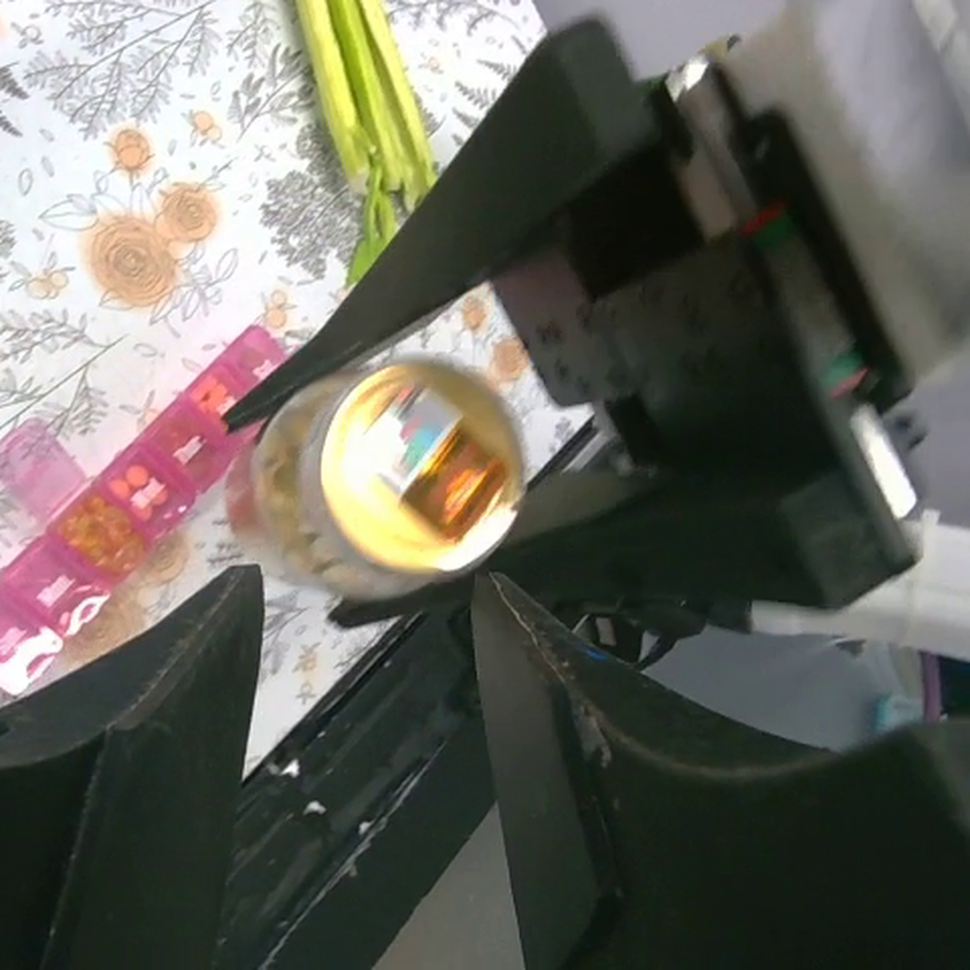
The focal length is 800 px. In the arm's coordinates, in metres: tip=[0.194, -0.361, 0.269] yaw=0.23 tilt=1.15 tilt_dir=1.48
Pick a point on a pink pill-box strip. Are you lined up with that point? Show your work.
Pink pill-box strip: at (51, 591)
Spot straight below the gripper: (366, 588)
Error right in the picture ≈ -0.006 m
Error up in the picture ≈ 0.006 m
Picture right, in the arm's axes = (cos(yaw), sin(yaw)) = (cos(0.23), sin(0.23)) = (0.974, 0.228)
Picture up, in the arm's axes = (-sin(yaw), cos(yaw)) = (-0.228, 0.974)
Move = error right × picture right + error up × picture up = -0.006 × (0.974, 0.228) + 0.006 × (-0.228, 0.974) = (-0.007, 0.004) m
New position = tip + move = (0.194, -0.361) + (-0.007, 0.004) = (0.187, -0.357) m
Distance to move = √((-0.007)² + 0.004²) = 0.008 m
Lined up (within 0.02 m)? 0.008 < 0.02, so yes
